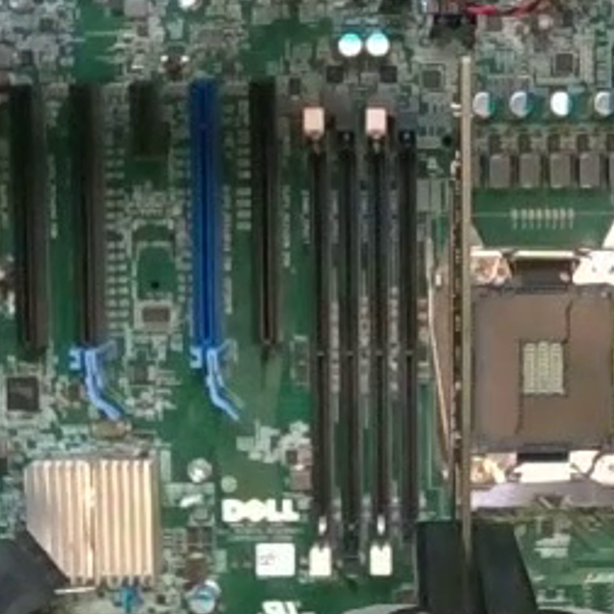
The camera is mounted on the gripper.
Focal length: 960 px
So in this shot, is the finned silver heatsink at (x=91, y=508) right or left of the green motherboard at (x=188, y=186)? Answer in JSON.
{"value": "left"}
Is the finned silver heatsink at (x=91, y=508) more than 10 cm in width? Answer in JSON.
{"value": false}
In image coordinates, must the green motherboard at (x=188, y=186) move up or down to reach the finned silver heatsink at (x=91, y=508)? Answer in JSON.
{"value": "down"}
